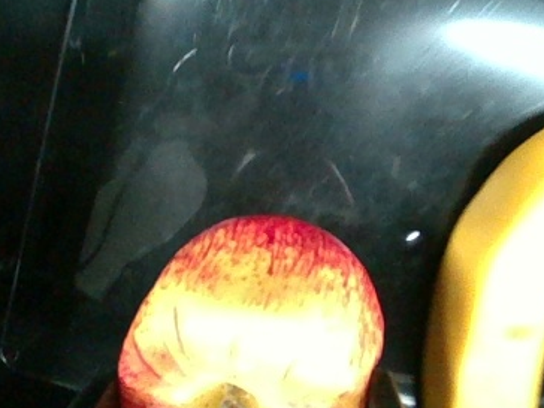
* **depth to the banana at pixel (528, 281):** 19 cm
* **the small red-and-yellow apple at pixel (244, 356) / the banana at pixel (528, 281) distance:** 11 cm
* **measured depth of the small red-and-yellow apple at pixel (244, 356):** 13 cm
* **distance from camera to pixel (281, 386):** 13 cm
